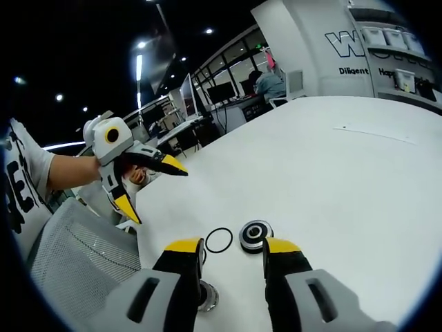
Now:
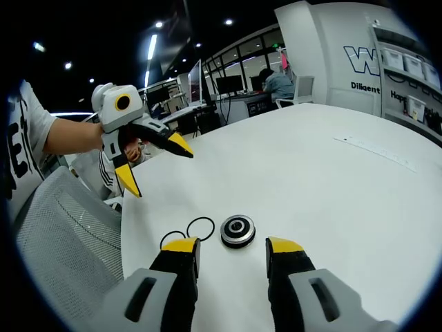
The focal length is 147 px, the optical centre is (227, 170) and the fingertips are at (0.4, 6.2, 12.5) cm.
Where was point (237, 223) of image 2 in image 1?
[254, 229]
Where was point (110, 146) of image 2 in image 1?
[108, 179]
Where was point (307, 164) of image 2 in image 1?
[311, 159]
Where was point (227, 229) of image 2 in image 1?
[245, 236]
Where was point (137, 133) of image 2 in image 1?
[132, 160]
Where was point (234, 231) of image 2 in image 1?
[252, 237]
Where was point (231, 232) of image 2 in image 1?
[249, 238]
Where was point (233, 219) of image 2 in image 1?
[250, 225]
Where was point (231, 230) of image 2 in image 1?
[249, 236]
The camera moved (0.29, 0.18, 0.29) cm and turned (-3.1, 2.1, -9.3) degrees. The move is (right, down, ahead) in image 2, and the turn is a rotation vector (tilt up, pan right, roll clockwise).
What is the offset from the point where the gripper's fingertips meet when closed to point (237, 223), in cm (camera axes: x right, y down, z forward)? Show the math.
In image 1: (254, 229)
Lens distortion: small
Without the rotation = (254, 229) rotated by (3.1, -2.1, 9.3) degrees = (239, 223)
Parallax in x = 239 - 237 = 2 px, too small to triangulate
Depth: about 17.0 cm
Right of the camera: about 1.2 cm
Down from the camera: about 6.5 cm
From the fingertips = (right, down, depth) - fingertips = (1.2, 6.5, 17.0) - (0.4, 6.2, 12.5) = (0.8, 0.3, 4.5) cm
Would the fingertips close on that exact spot? no
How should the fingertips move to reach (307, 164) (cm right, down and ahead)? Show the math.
In image 1: (311, 159)
Lens distortion: too large to triangulate
Depth: about 26.7 cm
Right of the camera: about 16.3 cm
Down from the camera: about -1.1 cm
From the fingertips = (right, down, depth) - fingertips = (16.3, -1.1, 26.7) - (0.4, 6.2, 12.5) = (15.9, -7.3, 14.2) cm
Would the fingertips close on that exact spot? no
